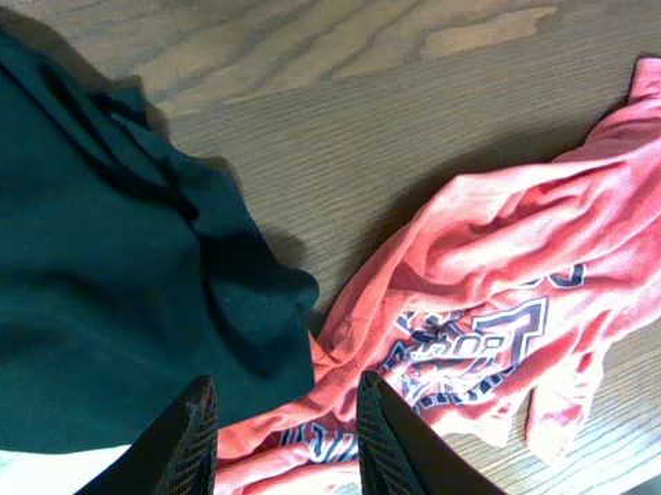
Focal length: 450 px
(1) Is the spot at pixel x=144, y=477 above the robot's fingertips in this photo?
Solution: No.
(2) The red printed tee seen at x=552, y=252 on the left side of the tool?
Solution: no
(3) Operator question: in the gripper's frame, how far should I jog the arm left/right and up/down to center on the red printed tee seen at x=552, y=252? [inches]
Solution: Right by 8.0 inches, down by 2.9 inches.
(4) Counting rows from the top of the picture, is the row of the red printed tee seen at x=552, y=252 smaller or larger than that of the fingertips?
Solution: Smaller.
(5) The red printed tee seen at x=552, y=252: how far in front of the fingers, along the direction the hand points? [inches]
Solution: Roughly 9.2 inches.
